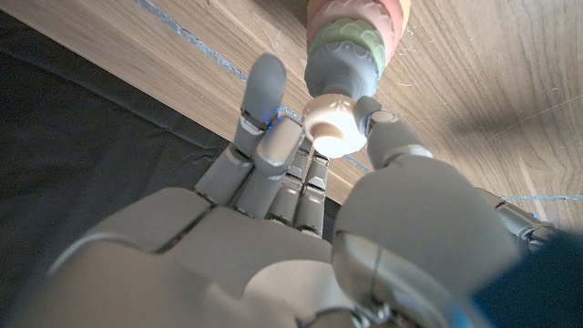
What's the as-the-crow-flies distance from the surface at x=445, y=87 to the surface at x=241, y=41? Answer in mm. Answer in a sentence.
The direct distance between the surface at x=445, y=87 and the surface at x=241, y=41 works out to 253mm.

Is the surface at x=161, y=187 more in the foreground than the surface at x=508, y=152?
No.

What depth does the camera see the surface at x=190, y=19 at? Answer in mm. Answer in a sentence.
The surface at x=190, y=19 lies at roughly 253mm from the camera.

